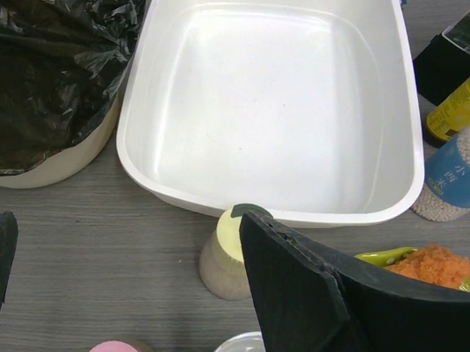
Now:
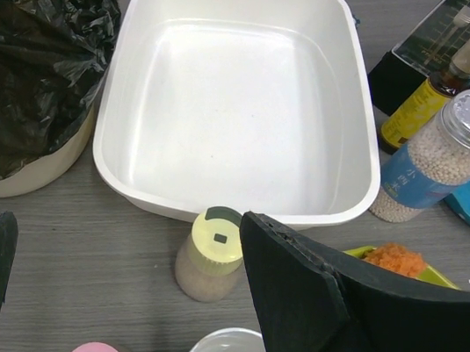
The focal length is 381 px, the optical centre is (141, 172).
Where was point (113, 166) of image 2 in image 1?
[137, 158]
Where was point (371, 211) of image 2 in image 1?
[412, 210]
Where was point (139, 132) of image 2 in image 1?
[164, 123]
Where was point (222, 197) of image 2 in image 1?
[250, 191]
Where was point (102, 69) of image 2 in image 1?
[125, 59]
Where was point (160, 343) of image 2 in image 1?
[182, 340]
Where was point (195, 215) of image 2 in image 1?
[221, 211]
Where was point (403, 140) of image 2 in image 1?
[452, 133]
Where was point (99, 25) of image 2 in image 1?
[122, 14]
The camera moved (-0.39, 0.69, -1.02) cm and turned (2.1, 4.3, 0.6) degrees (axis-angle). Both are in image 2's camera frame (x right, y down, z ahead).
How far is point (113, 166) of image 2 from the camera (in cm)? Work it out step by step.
In image 1: (137, 158)
Lens distortion: small
Without the rotation = (137, 158) rotated by (-2.1, -4.3, -0.6) degrees = (108, 172)
Disparity in y = 172 − 166 = 6 px, too small to triangulate
Depth by eye ≈ 40.5 cm
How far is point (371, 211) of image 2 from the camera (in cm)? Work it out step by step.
In image 1: (412, 210)
Lens distortion: small
Without the rotation = (412, 210) rotated by (-2.1, -4.3, -0.6) degrees = (372, 219)
Disparity in y = 219 − 211 = 8 px, too small to triangulate
Depth by eye ≈ 41.7 cm
